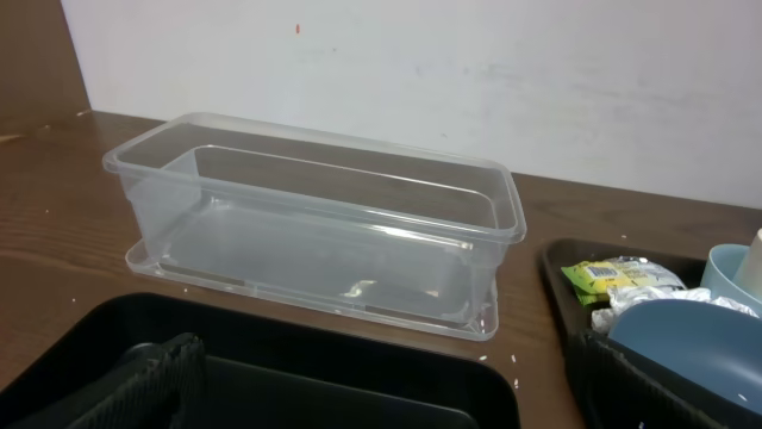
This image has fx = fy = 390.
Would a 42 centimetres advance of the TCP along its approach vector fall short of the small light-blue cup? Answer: No
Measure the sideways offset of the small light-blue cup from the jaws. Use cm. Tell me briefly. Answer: Just about 33.6 centimetres to the right.
